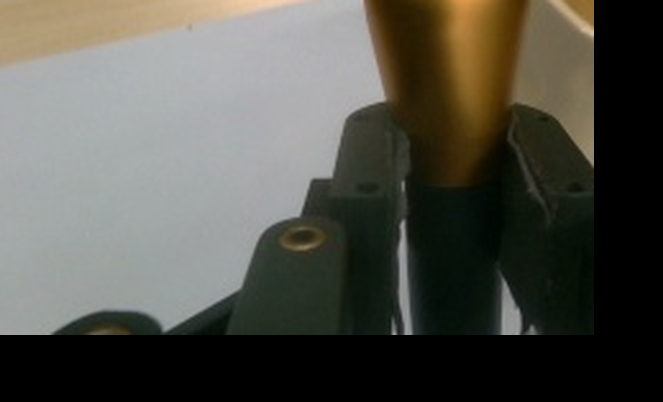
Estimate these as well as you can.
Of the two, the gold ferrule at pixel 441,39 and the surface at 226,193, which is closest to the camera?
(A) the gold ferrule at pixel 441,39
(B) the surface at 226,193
(A)

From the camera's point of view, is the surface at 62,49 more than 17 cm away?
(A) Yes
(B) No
(A)

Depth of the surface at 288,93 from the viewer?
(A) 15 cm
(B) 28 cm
(B)

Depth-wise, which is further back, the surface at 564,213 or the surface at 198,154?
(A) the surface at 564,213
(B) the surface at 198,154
(B)

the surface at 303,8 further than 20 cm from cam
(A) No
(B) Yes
(B)

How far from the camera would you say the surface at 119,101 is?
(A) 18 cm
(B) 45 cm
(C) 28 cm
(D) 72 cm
(C)

